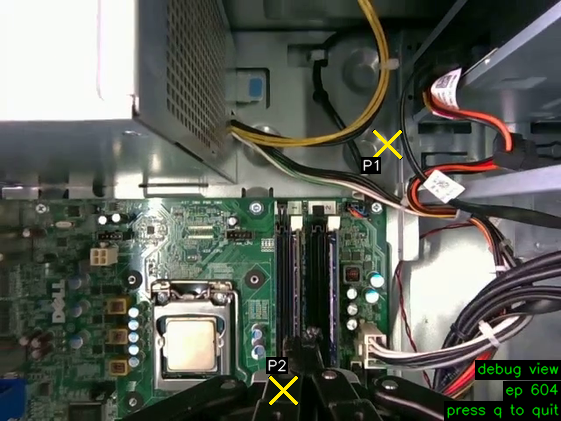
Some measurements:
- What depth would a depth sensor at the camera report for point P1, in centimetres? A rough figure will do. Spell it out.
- twenty-two centimetres
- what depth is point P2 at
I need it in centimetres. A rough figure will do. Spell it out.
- nine centimetres
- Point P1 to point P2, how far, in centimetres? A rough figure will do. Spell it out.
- seventeen centimetres
